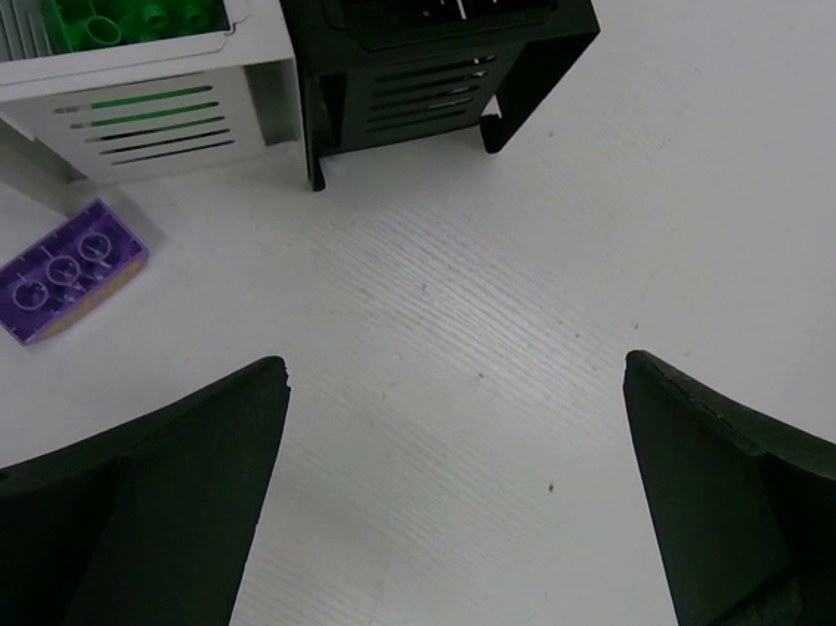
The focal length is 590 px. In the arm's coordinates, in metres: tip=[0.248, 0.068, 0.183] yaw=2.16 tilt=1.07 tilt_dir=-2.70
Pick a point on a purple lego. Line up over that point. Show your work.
Purple lego: pixel (67, 273)
Where the gripper would land: (385, 384)
Gap right in the image ≈ -0.144 m
Gap up in the image ≈ 0.048 m
Image right, in the arm's axes = (cos(yaw), sin(yaw)) = (cos(2.16), sin(2.16)) = (-0.556, 0.831)
Image up, in the arm's axes = (-sin(yaw), cos(yaw)) = (-0.831, -0.556)
Move = gap right × image right + gap up × image up = -0.144 × (-0.556, 0.831) + 0.048 × (-0.831, -0.556) = (0.040, -0.146) m
Goal = tip + move = (0.248, 0.068) + (0.040, -0.146) = (0.288, -0.078) m
Distance to move = √(0.040² + (-0.146)²) = 0.151 m
Lined up before the move (within 0.02 m)? 0.151 ≥ 0.02, so no
